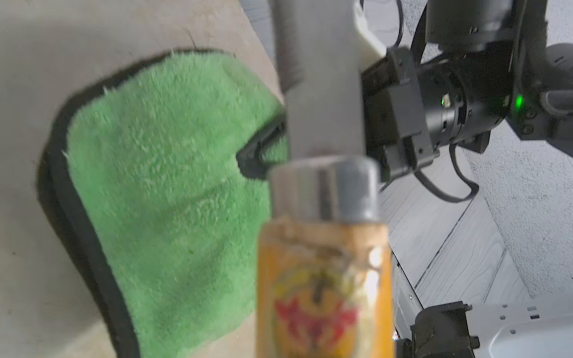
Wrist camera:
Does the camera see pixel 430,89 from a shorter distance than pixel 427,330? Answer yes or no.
Yes.
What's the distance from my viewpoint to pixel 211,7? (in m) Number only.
0.490
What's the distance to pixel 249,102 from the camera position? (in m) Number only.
0.195
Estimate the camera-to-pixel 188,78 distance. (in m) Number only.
0.180
